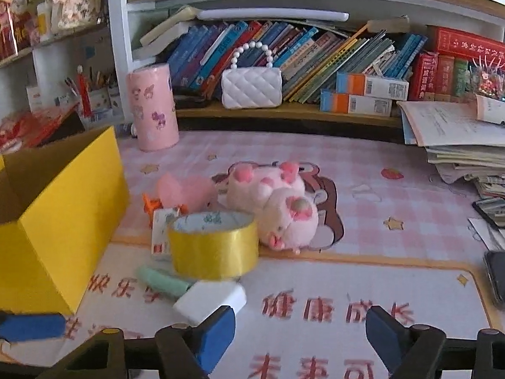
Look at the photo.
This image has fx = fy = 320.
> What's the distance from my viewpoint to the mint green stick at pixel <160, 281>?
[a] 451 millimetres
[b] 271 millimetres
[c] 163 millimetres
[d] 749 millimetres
b
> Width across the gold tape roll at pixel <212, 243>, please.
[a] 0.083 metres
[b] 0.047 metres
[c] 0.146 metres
a
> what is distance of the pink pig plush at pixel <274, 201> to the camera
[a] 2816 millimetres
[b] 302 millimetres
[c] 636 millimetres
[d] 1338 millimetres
b
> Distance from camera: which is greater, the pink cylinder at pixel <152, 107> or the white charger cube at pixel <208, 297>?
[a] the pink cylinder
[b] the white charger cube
a
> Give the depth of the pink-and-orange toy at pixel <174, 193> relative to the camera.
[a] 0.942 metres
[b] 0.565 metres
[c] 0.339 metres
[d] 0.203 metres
c
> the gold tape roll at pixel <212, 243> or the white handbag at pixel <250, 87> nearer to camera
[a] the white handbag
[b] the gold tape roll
b
